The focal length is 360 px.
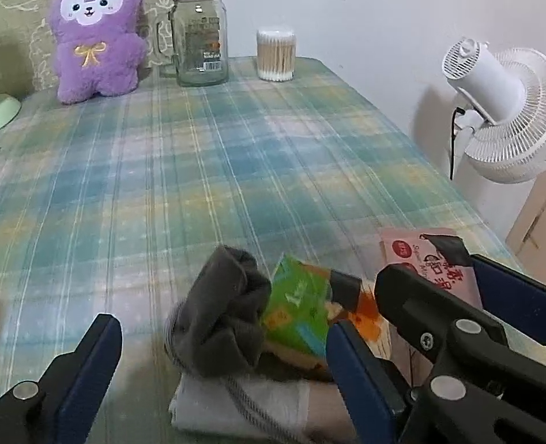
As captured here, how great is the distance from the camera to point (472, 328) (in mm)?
74

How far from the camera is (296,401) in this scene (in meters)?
0.143

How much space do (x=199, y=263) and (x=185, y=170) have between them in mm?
110

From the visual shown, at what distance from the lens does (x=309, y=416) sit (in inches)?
5.39

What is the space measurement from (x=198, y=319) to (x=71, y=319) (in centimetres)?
10.4

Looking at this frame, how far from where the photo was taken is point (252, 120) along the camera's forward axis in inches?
14.85

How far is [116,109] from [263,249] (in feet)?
0.973

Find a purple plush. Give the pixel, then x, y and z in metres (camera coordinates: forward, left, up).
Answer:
(97, 32), at (0.377, 0.222, 0.253)

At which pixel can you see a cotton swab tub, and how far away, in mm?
(277, 53), 454 mm

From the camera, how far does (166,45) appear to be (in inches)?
19.41

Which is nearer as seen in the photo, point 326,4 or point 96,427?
point 96,427

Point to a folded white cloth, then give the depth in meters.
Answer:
(205, 405), 0.139 meters

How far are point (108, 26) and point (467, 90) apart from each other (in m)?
0.573

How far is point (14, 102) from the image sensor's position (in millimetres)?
416

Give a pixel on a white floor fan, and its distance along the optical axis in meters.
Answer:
(512, 113), 0.524 meters

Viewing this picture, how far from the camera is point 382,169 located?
1.041 ft

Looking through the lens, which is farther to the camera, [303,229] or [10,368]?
[303,229]

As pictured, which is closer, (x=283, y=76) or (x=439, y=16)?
(x=283, y=76)

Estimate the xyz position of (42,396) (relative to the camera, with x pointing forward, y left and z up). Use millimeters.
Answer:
(62, 52, -41)

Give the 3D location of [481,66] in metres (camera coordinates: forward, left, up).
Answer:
(0.474, -0.354, 0.252)

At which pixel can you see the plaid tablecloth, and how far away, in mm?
(195,171), 300 mm

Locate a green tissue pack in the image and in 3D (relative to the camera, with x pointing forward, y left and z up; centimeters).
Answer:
(304, 312), at (17.1, -1.6, -4.4)

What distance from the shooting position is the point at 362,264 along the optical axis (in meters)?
0.230
